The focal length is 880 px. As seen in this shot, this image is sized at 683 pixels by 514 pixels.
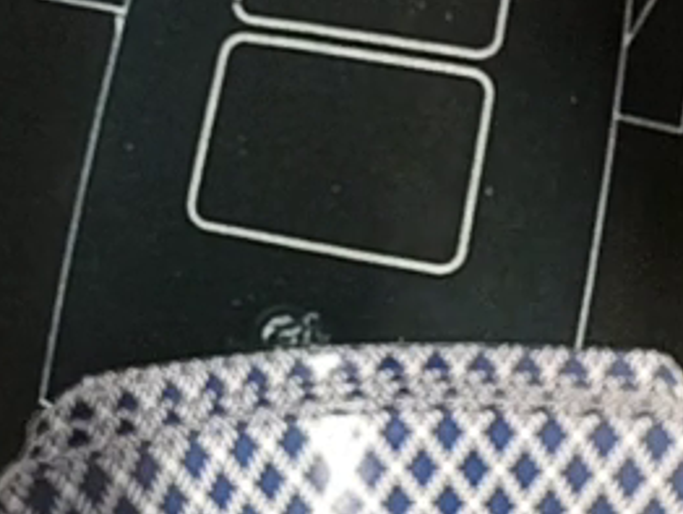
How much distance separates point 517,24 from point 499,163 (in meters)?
0.023

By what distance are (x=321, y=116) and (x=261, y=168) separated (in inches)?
0.51

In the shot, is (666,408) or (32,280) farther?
(32,280)

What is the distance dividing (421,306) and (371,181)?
0.071ft

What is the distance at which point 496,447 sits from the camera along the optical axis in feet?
0.208

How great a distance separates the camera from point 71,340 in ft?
0.477

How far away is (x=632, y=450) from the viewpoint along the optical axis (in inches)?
2.47

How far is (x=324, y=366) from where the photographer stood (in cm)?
6.9

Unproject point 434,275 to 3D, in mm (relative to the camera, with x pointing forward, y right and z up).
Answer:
(138, 15, -3)

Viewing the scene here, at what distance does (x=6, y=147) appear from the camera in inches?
5.88

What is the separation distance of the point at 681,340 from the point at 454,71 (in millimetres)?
57

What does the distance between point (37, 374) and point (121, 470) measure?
92mm

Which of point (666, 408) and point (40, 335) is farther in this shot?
point (40, 335)

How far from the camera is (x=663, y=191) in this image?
13.4 centimetres

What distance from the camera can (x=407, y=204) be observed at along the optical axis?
13.9 centimetres

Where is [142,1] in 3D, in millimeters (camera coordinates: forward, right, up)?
(147, -36, 44)

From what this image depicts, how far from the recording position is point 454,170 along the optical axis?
0.455 feet

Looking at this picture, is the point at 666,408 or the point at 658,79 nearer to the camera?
the point at 666,408

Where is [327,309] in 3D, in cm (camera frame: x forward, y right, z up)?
(14.0, -0.2, -0.8)

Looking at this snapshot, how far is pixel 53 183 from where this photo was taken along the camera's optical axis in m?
0.148
